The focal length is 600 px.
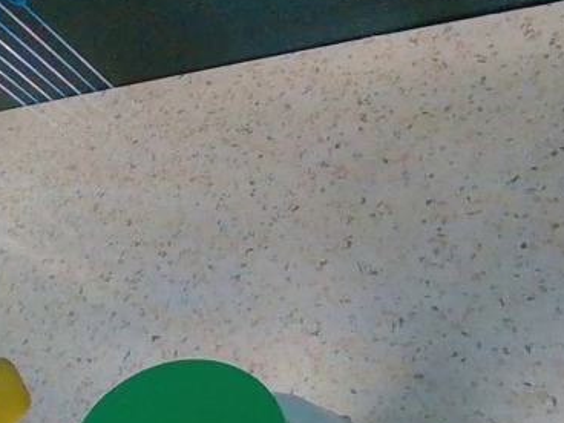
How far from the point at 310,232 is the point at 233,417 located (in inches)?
6.35

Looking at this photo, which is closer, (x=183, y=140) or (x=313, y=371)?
(x=313, y=371)

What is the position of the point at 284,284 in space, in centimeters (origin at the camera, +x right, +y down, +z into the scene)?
(0.1, 3.2, 25.8)

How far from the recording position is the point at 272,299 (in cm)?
25.7

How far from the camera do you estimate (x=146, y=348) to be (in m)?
0.283

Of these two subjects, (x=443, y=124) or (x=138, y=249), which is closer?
(x=443, y=124)

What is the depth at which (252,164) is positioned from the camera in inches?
12.05

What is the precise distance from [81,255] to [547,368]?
259 millimetres

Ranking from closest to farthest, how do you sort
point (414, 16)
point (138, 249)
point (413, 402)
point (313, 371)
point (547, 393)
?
point (547, 393), point (413, 402), point (313, 371), point (414, 16), point (138, 249)

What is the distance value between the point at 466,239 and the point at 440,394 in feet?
0.191

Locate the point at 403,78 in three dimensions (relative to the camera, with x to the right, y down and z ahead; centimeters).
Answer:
(5.6, -6.0, 28.0)

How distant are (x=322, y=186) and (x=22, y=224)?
9.16 inches

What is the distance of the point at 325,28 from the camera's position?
0.311 metres

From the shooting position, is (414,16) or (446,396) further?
(414,16)

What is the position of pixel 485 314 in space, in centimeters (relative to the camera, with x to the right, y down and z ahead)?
(7.0, 3.6, 20.5)

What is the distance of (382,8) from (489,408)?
18.8 cm

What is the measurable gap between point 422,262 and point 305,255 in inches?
2.11

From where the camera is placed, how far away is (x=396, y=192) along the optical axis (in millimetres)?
250

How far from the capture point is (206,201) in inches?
12.25

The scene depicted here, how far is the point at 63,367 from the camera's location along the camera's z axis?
0.308 meters

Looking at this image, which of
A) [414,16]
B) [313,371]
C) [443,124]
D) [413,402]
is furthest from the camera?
[414,16]

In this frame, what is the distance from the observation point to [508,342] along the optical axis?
196mm

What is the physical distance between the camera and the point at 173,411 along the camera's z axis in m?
0.109
